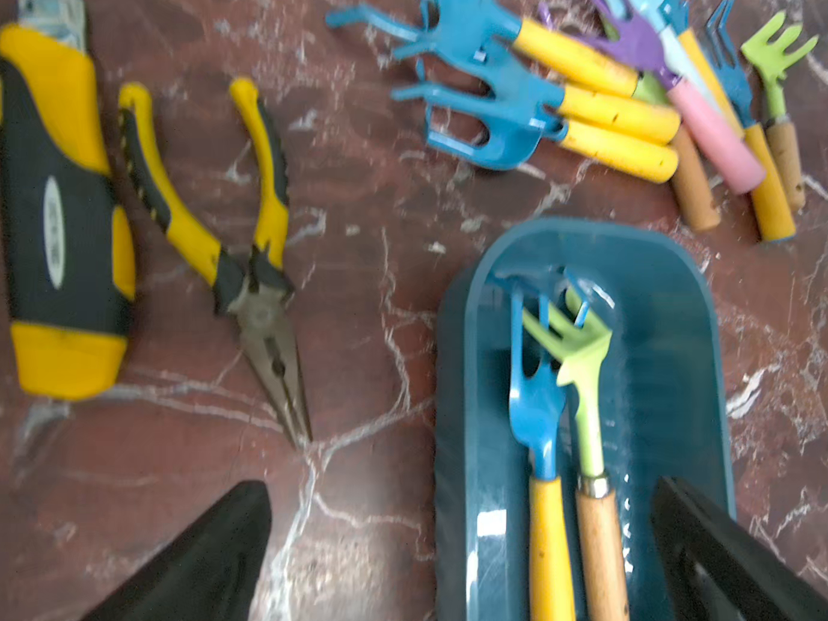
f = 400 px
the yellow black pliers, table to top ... 17 mm
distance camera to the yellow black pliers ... 182 mm
